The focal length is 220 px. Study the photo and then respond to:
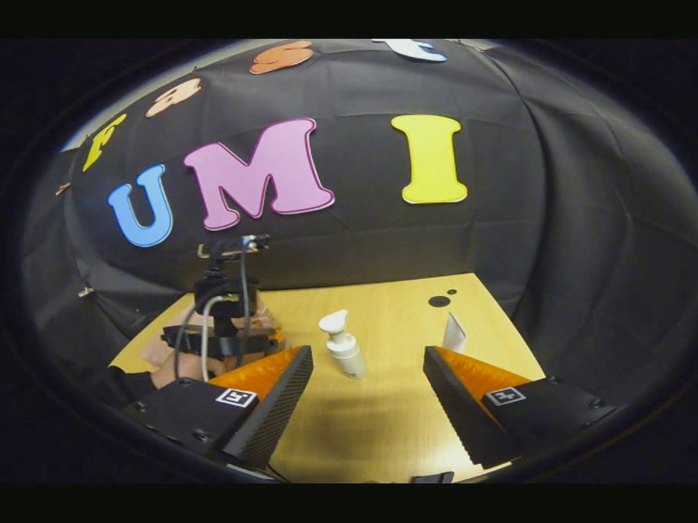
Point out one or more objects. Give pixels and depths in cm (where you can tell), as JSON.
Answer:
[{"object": "white tube", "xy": [454, 335]}, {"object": "white pump bottle", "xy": [343, 345], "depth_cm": 29.0}]

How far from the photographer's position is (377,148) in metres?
0.410

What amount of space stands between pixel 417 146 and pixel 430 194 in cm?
13.6

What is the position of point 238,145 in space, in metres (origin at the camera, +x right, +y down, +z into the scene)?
(-0.270, -0.326, 0.397)

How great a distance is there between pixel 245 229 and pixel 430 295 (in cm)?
52.6

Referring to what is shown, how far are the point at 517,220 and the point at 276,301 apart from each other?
0.764 m

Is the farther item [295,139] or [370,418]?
[295,139]

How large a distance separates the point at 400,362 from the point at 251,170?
1.867 feet

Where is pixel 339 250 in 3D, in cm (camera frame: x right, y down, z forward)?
(-2.5, -3.3, 56.8)

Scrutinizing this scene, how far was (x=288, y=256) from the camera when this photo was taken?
0.584 m

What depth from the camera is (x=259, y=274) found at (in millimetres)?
627

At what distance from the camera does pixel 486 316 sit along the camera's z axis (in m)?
0.411

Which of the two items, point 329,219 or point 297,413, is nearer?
point 297,413

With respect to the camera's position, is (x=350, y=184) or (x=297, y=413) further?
(x=350, y=184)

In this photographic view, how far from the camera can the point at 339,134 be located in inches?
15.43

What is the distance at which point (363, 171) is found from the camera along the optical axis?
0.444m

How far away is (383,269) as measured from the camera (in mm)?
599

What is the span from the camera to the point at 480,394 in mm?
65
